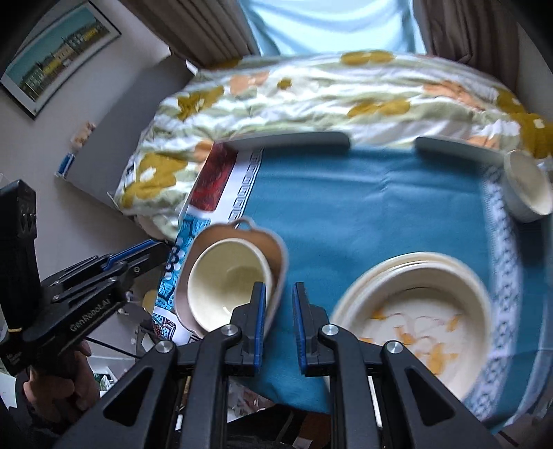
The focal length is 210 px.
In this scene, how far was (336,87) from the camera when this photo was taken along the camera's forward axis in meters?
0.665

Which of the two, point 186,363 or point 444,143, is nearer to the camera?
point 186,363

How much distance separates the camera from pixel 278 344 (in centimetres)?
24.6

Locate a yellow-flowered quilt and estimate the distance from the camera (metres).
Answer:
(311, 97), 0.686 metres

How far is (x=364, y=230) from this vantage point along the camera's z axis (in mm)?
263

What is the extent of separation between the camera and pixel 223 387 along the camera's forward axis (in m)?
0.052

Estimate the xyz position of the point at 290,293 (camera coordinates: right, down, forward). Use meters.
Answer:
(0.018, 0.075, 0.268)

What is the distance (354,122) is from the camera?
0.512 meters

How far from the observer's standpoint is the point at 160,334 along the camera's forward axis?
0.317 m

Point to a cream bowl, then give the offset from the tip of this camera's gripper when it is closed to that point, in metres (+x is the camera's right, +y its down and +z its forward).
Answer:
(226, 276), offset (-0.069, 0.019, 0.149)

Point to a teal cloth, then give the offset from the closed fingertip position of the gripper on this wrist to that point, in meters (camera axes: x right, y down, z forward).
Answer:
(363, 214), offset (0.117, -0.065, 0.142)

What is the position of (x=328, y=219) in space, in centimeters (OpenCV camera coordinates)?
(7.2, -2.2, 28.9)

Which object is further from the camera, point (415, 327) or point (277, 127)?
point (277, 127)

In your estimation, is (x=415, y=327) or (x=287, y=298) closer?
(x=415, y=327)

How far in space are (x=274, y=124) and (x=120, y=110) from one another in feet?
2.909

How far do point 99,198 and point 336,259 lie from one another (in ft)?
3.410

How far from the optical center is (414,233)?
0.234 m

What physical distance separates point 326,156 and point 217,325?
11.79 inches

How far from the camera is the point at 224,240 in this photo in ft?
0.847

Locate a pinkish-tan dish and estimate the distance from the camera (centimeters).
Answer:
(278, 256), 22.8 centimeters

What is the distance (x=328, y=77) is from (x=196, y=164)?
66.6 centimetres
